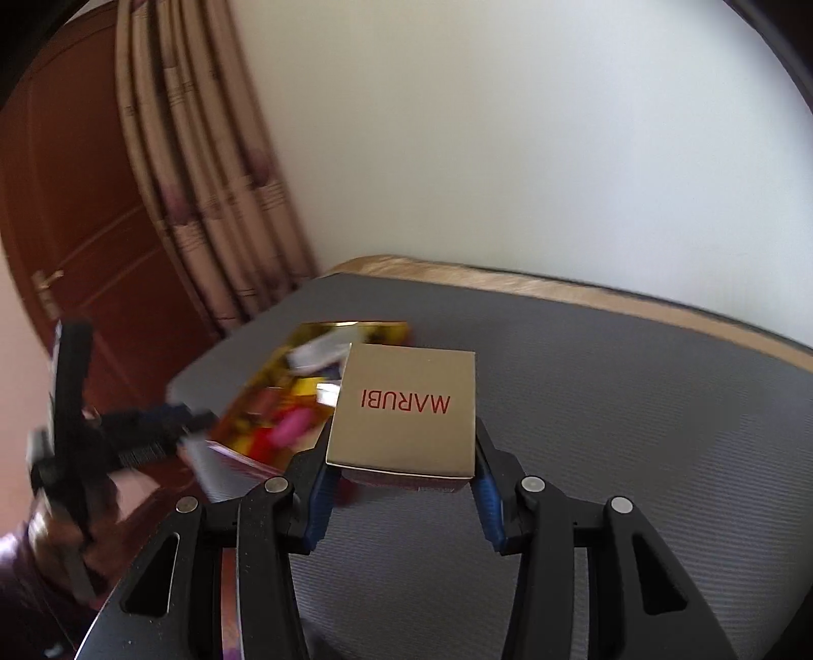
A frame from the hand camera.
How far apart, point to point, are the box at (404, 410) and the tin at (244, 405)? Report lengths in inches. They're about 13.5 inches apart.
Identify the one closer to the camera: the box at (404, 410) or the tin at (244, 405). The closer one is the box.
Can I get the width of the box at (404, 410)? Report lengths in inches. Roughly 1.8 inches.
